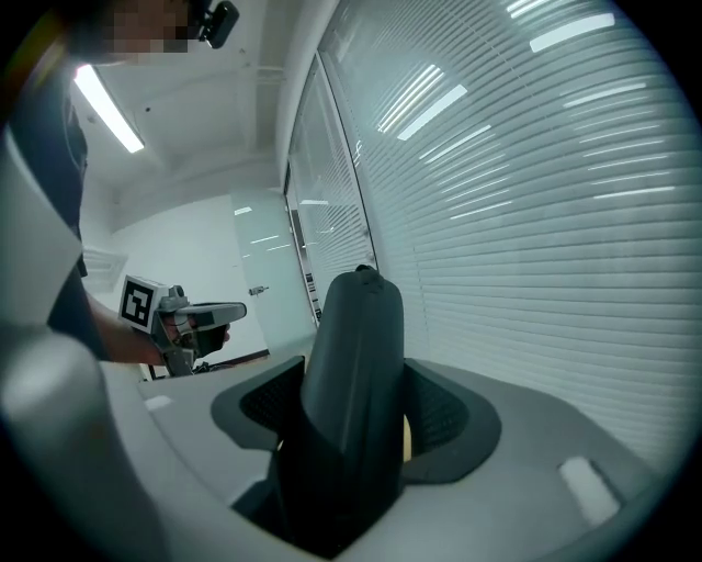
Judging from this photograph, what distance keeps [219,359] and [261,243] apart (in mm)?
1730

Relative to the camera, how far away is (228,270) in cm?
193.6

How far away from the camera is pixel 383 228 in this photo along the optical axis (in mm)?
505

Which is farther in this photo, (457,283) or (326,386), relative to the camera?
(457,283)

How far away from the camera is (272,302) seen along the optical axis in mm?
1873

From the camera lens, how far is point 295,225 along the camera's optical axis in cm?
196.3

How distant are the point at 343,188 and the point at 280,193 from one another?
1667 mm

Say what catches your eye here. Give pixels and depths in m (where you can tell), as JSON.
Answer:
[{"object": "dark glasses case", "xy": [354, 351]}, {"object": "pale door", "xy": [261, 263], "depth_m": 1.806}]

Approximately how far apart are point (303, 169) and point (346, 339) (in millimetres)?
1339

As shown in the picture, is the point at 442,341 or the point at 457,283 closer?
the point at 457,283

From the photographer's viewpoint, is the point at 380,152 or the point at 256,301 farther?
the point at 256,301

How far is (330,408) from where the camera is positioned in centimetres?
7.6

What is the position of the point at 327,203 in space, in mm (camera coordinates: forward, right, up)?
(835, -136, 399)

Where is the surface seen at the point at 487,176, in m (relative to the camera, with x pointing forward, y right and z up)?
(0.210, 0.231, 0.175)

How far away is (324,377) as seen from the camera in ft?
0.279

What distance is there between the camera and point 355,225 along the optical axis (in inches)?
25.29

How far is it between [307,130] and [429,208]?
1.023m

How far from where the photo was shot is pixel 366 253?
0.621 meters
